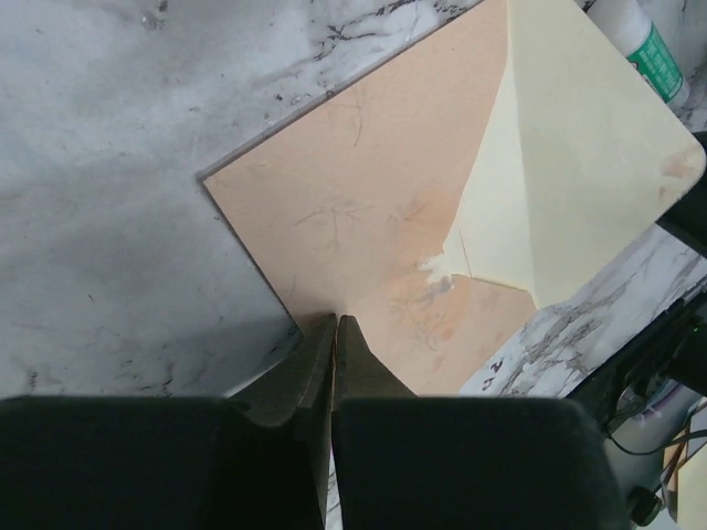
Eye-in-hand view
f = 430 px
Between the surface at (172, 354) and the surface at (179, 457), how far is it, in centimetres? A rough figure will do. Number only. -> 10
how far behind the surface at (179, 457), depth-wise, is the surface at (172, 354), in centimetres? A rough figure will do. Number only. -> 9
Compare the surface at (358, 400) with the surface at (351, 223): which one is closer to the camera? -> surface at (358, 400)
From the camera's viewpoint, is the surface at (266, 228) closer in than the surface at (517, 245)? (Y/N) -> Y
